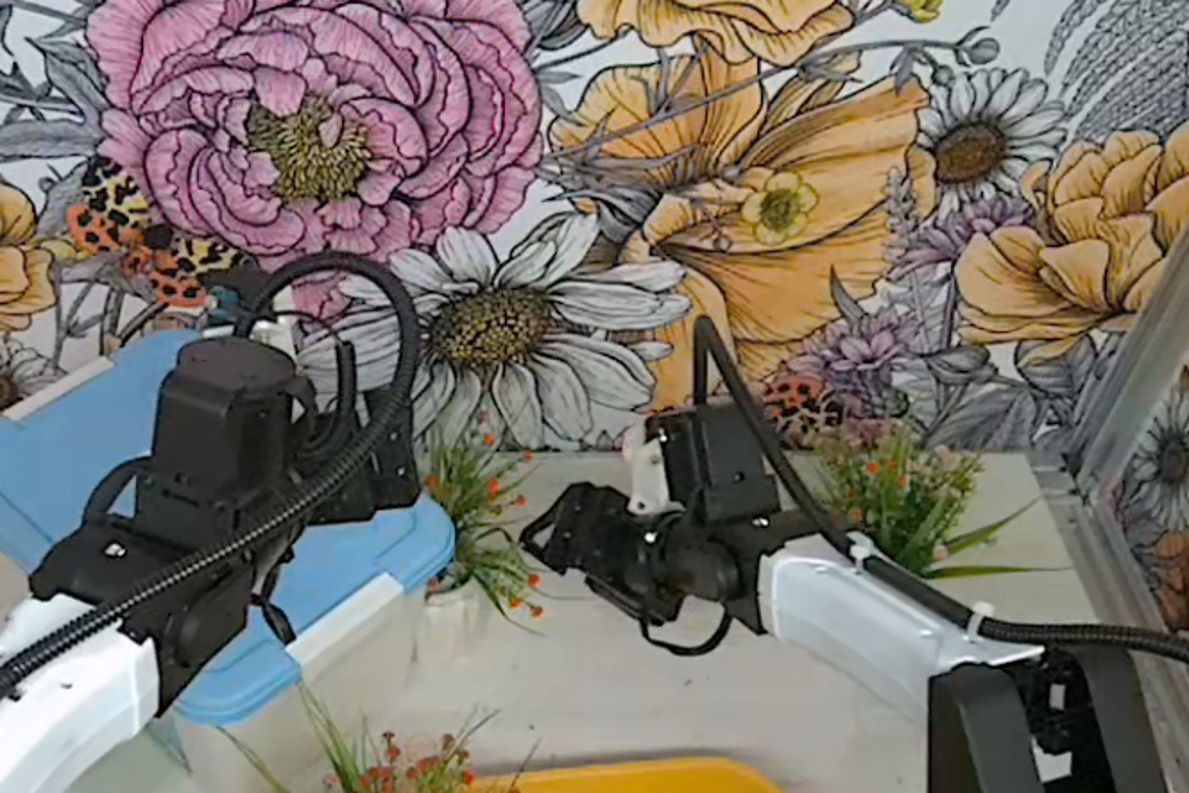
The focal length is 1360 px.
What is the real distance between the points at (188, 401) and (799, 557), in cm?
36.1
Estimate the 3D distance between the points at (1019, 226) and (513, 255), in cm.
40.8
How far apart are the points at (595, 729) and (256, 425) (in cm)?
52.1
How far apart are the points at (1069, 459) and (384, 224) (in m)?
0.689
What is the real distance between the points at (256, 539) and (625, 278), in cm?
66.3
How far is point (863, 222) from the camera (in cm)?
109.7
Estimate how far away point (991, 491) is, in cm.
100.4
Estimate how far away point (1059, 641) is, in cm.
63.3
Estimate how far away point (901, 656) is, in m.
0.680
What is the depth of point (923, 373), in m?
1.217
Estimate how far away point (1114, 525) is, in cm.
126.3
